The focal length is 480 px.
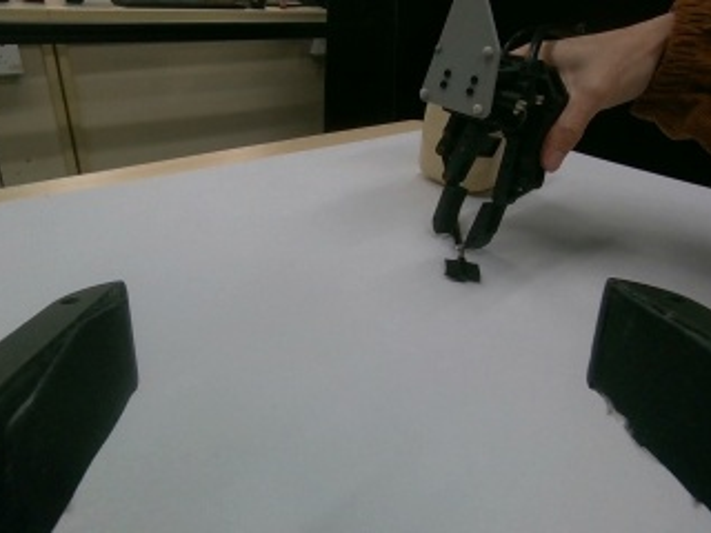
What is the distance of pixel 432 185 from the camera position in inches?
19.91

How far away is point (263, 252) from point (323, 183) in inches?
5.96

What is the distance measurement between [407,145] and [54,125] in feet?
3.760

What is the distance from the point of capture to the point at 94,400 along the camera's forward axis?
2.80 inches

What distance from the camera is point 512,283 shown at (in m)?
0.352

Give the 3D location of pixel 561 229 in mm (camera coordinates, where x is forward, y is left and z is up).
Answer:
(441, -180, 32)

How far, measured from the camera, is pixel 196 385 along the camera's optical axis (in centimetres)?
23.4

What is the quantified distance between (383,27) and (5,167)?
1.133 meters

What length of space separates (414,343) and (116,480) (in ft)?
0.548

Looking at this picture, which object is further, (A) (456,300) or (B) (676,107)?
(B) (676,107)

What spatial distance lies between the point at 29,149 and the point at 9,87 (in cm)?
16.6

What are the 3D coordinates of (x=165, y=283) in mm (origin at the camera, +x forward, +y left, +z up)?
(305, 124, -11)

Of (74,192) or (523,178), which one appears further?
(74,192)

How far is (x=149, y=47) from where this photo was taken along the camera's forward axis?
1.381 m

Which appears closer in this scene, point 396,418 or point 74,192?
point 396,418

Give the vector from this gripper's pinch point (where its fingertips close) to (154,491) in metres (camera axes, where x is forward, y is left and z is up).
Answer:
(0.069, 0.079, -0.081)

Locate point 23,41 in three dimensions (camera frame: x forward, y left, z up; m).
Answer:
(0.865, 0.635, 0.432)

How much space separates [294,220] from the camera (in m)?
0.404

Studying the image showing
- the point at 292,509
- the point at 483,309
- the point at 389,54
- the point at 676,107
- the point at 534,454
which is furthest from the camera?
the point at 389,54

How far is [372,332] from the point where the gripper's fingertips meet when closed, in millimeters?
176

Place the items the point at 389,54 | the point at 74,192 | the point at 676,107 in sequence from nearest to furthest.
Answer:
the point at 676,107 → the point at 74,192 → the point at 389,54

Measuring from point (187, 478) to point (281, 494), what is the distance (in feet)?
0.127

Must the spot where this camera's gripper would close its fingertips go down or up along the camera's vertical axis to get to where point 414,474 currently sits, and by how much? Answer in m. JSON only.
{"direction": "down", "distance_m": 0.080}

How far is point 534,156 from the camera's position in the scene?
1.161 feet

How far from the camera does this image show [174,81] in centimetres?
147.6

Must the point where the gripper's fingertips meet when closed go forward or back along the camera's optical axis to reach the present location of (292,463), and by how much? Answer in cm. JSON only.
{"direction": "forward", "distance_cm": 8.9}

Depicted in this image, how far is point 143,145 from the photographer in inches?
58.63
